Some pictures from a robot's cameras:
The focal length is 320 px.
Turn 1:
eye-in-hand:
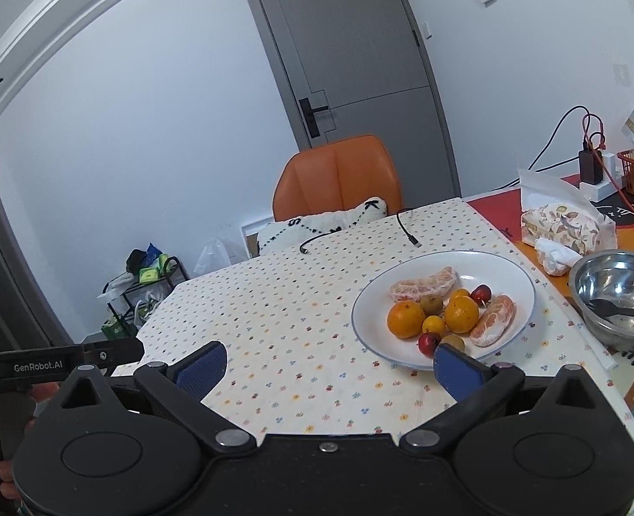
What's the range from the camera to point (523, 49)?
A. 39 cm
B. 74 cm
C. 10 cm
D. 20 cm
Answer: B. 74 cm
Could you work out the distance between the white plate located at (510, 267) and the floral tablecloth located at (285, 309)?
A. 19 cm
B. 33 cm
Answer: B. 33 cm
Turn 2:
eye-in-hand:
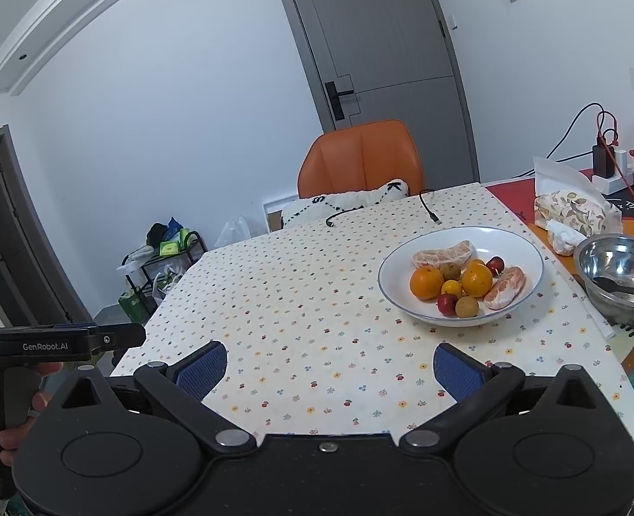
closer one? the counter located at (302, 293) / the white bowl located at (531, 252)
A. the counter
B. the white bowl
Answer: B. the white bowl
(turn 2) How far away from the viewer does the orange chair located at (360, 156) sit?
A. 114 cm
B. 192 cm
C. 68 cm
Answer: A. 114 cm
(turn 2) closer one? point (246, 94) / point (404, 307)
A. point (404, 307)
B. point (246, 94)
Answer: A. point (404, 307)
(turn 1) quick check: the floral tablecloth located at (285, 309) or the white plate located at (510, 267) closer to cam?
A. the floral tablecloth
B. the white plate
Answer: B. the white plate
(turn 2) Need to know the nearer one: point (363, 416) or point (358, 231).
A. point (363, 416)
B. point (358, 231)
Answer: A. point (363, 416)
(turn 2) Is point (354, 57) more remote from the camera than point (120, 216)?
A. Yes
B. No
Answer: B. No
